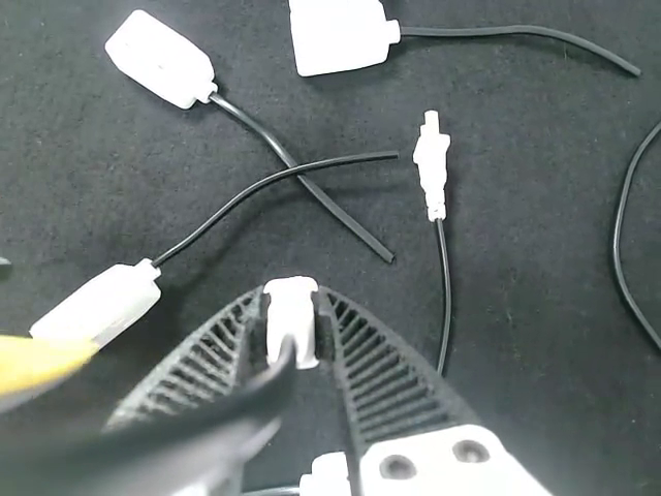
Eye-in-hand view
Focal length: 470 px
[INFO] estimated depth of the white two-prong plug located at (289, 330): 12.1 cm
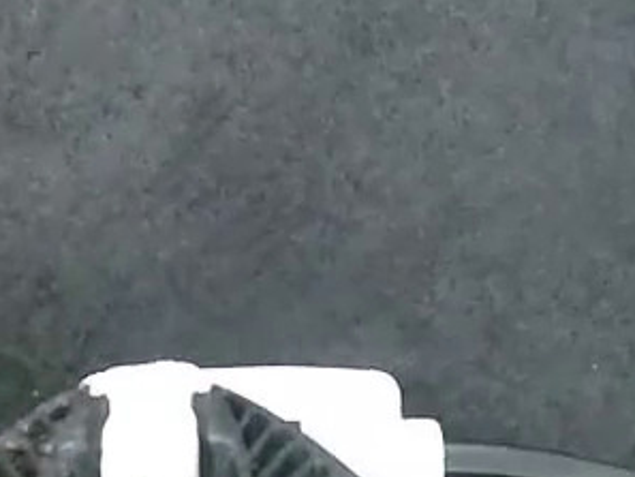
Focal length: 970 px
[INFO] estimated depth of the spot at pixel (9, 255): 16.1 cm
